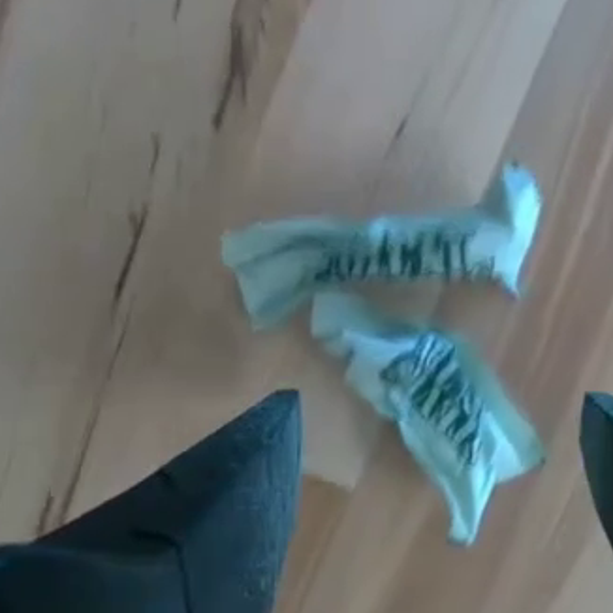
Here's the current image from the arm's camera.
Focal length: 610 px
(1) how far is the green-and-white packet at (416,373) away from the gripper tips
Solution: about 12 mm
